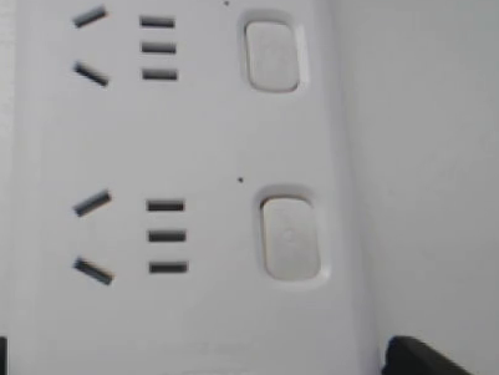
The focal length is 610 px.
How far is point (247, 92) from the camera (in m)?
0.13
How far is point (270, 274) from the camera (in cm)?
12.2
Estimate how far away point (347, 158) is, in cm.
13.6
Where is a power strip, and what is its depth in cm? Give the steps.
Position in the image: (194, 360)
Opposite edges: (14, 246), (359, 246)
Apparent span = 359 - 14 = 345 px
Real span ≈ 7.0 cm
Depth = focal length · real span / apparent span = 610 · 7.0 / 345 = 12.4 cm
